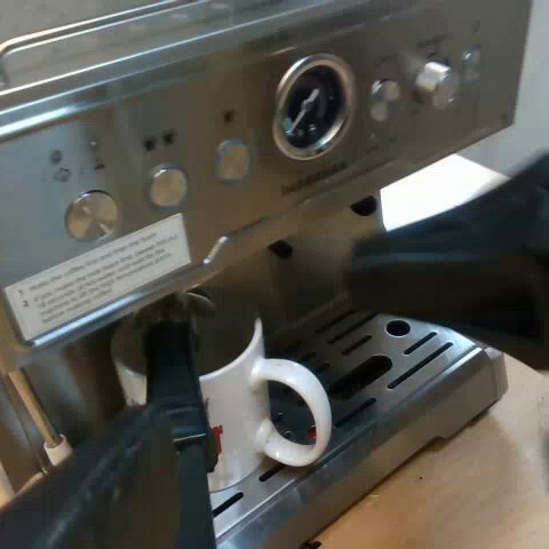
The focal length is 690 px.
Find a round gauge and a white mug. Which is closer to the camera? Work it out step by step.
Round gauge: at (315, 97), depth ≈ 29.6 cm
White mug: at (236, 371), depth ≈ 36.3 cm
Compare the depths: 29.6 < 36.3
Closer: round gauge
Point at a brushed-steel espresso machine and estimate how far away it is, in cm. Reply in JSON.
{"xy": [165, 148], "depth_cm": 25.3}
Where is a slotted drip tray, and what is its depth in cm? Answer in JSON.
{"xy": [406, 382], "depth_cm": 47.7}
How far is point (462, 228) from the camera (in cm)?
21.7
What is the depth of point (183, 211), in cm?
27.2
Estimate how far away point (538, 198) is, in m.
0.209
